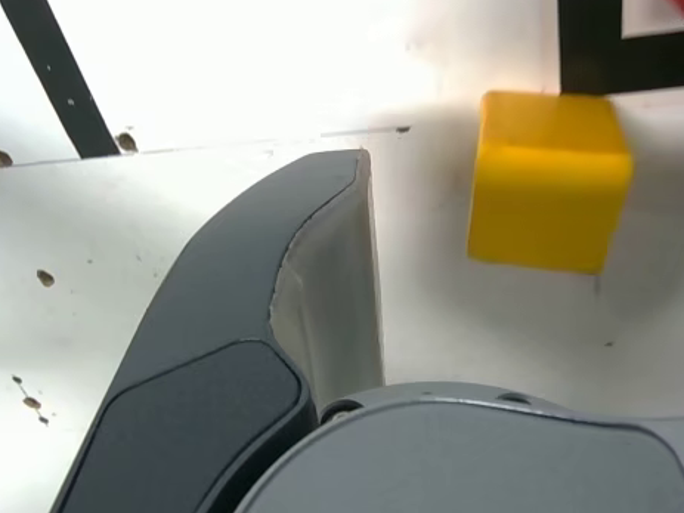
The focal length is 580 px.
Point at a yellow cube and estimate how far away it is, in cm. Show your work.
Pixel: (548, 181)
Endpoints: (475, 173), (627, 189)
Size in the image = √((627 − 475)² + (189 − 173)²) = 153 px
Physical size ≈ 3.8 cm
Depth = focal length × physical size ÷ size in the image = 580 × 3.8 ÷ 153 = 14.4 cm
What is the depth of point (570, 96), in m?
0.18
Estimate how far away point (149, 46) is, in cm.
20.3
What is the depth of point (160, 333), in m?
0.08
